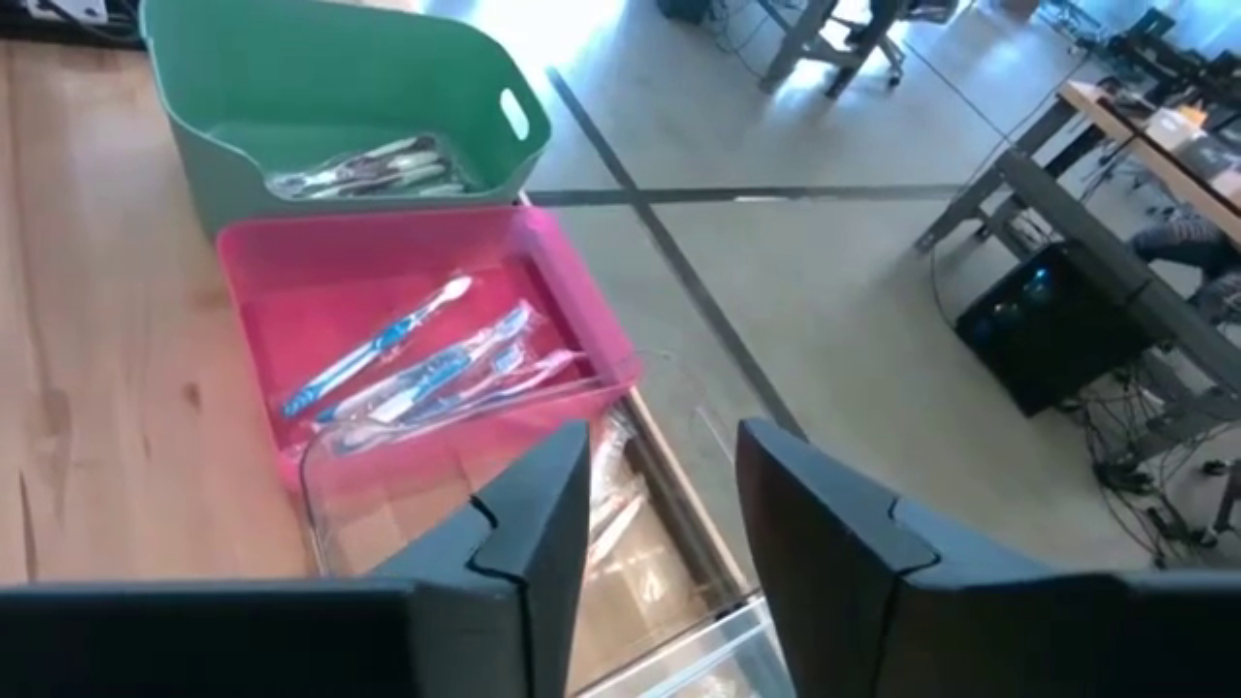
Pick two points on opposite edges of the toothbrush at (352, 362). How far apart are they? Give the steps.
Physical span ≈ 17.8 cm
Endpoints: (283, 412), (470, 279)
Span in the image = √((470 − 283)² + (412 − 279)²) = 229 px
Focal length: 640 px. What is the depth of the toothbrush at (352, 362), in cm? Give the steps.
Depth = focal length × physical span / span in the image = 640 × 17.8 / 229 = 49.7 cm
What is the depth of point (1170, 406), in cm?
227.5
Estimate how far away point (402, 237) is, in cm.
49.2
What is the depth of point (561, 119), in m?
2.378
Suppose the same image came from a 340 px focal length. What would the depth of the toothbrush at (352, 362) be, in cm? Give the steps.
Depth = focal length × physical span / span in the image = 340 × 17.8 / 229 = 26.4 cm
